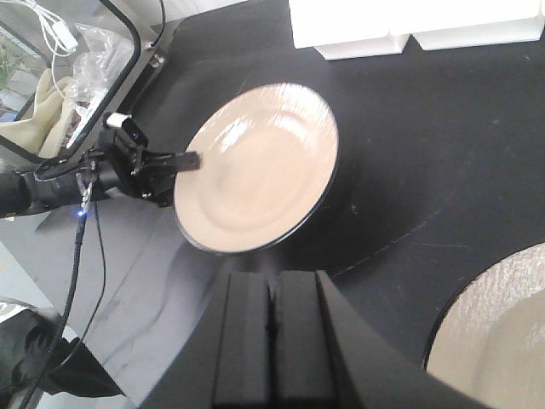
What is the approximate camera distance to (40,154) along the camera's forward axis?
1.020m

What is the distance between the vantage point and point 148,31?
3.148ft

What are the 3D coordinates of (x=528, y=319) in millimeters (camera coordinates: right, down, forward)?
(169, 84, 282)

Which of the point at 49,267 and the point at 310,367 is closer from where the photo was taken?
the point at 310,367

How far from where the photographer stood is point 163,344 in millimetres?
525

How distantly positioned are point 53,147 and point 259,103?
63.5 cm

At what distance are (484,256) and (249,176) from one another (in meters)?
0.274

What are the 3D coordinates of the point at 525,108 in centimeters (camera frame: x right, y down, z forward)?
(24.4, -8.1, 41.1)

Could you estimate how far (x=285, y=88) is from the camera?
0.520 metres

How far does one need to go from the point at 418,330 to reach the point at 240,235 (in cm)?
20.5

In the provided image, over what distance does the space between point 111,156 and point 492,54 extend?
44.9 centimetres

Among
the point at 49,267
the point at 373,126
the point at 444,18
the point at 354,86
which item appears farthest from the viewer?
the point at 49,267

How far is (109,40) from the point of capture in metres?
0.972

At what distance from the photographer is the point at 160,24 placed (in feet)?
3.442

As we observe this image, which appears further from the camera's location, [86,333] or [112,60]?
[112,60]

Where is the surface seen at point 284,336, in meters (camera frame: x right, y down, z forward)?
(0.003, 0.030, 0.089)

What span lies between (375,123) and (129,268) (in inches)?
16.66

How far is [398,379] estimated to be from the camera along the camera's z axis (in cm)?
7.1

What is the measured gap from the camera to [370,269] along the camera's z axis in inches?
16.29

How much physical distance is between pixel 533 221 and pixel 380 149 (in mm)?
181

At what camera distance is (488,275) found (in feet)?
1.014

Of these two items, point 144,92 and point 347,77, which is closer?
point 347,77

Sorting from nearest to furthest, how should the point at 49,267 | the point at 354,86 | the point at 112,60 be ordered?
the point at 354,86 → the point at 49,267 → the point at 112,60
